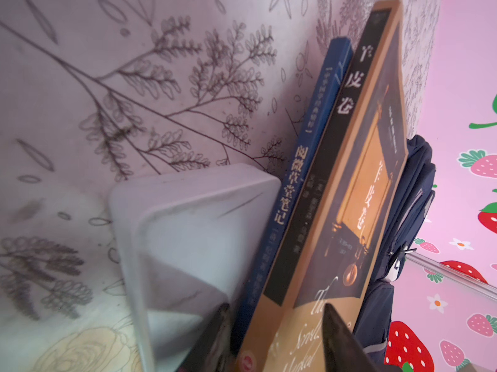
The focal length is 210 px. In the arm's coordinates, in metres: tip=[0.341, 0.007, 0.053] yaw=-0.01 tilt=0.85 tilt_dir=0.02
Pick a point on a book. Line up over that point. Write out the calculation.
Book: pixel (339, 53)
Going straight down, the gripper lands at: (276, 315)
Gap right in the image ~ 0.057 m
Gap up in the image ~ 0.102 m
Image right, in the arm's axes = (cos(yaw), sin(yaw)) = (cos(-0.01), sin(-0.01)) = (1.000, -0.010)
Image up, in the arm's axes = (-sin(yaw), cos(yaw)) = (0.010, 1.000)
Move = gap right * image right + gap up * image up = 0.057 * (1.000, -0.010) + 0.102 * (0.010, 1.000) = (0.058, 0.101) m
Target = tip + move = (0.341, 0.007) + (0.058, 0.101) = (0.399, 0.108) m
Length of the move = sqrt(0.058**2 + 0.101**2) = 0.116 m
Already lined up (within 0.02 m)? 0.116 >= 0.02, so no
